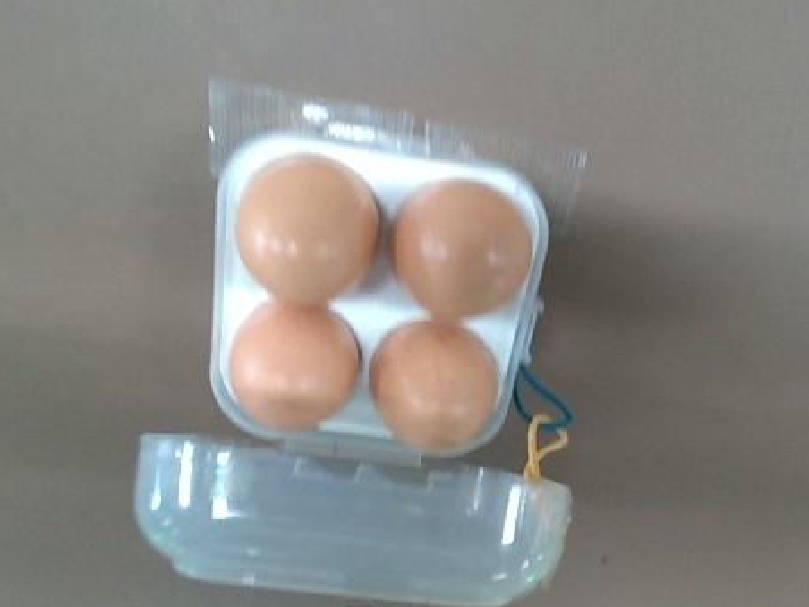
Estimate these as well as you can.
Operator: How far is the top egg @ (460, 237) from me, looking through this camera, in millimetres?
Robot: 199 mm.
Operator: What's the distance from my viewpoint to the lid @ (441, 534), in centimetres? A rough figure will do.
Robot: 24 cm.
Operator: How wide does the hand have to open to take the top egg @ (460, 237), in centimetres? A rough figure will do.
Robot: 4 cm.
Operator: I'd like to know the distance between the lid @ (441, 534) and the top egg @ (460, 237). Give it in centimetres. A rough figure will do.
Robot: 10 cm.
